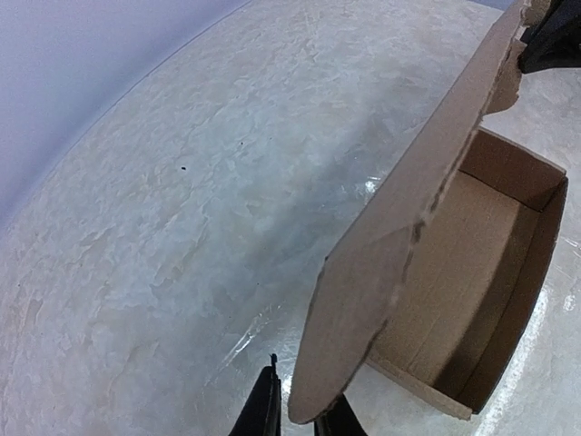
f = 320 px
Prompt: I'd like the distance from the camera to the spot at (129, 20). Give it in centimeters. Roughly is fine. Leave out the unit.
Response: 42

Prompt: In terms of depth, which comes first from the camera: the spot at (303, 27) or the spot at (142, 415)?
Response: spot at (142, 415)

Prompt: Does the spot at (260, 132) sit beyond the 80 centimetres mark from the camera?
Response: No

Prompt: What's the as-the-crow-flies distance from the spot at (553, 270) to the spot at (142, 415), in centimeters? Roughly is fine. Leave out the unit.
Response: 34

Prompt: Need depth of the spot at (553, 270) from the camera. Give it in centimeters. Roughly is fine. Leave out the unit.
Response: 19

